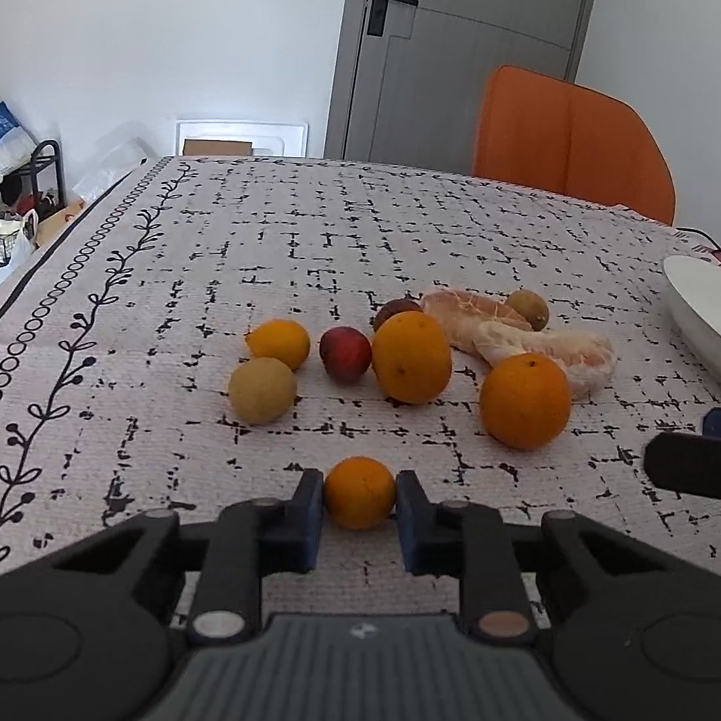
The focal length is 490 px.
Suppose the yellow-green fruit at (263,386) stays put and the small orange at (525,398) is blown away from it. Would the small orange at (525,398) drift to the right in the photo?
yes
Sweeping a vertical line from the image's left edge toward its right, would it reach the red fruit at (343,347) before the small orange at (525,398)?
yes
